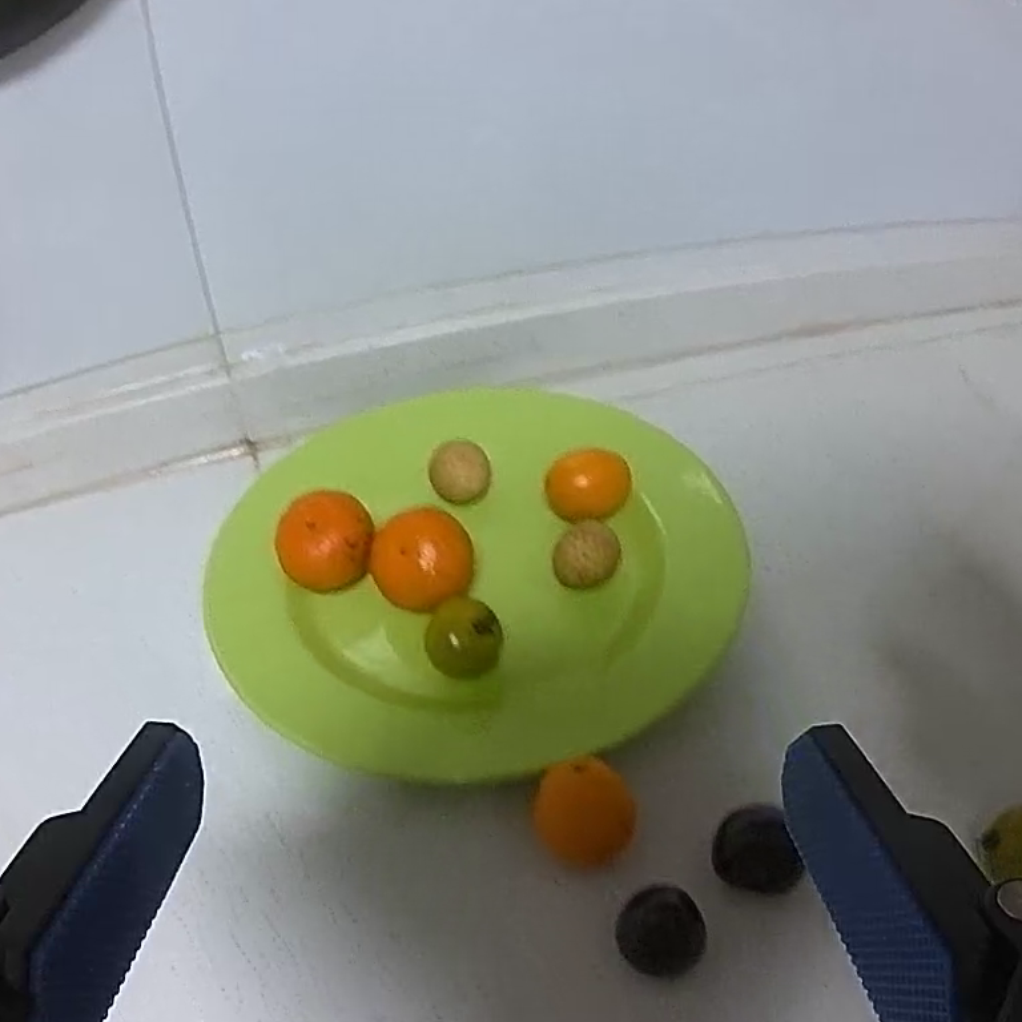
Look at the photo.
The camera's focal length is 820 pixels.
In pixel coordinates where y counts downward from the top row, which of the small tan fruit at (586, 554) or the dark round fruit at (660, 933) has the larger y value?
the dark round fruit
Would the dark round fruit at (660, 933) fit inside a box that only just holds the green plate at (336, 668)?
yes
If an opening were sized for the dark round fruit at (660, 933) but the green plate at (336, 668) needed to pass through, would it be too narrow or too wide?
too narrow
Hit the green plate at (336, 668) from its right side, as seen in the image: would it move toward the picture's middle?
no
